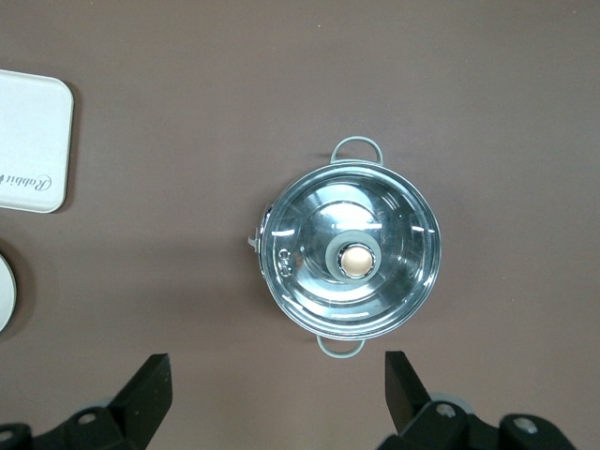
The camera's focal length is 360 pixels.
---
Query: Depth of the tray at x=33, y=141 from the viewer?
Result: approximately 591 mm
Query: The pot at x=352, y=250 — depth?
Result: approximately 473 mm
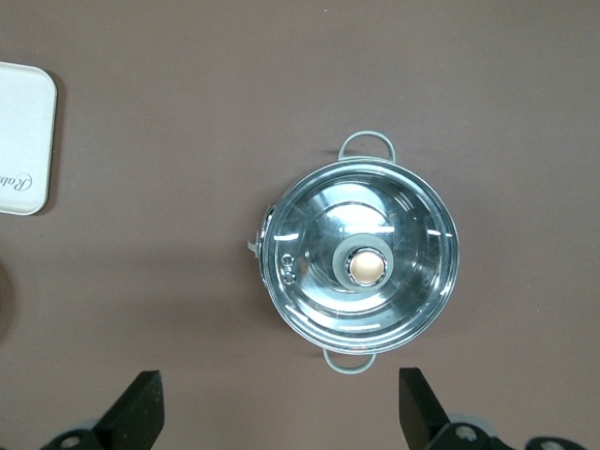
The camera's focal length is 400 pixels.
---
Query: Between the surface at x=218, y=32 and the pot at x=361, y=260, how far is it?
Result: approximately 400 mm
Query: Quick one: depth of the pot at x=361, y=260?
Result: approximately 471 mm
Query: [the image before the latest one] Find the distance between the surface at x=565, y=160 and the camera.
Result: approximately 600 mm
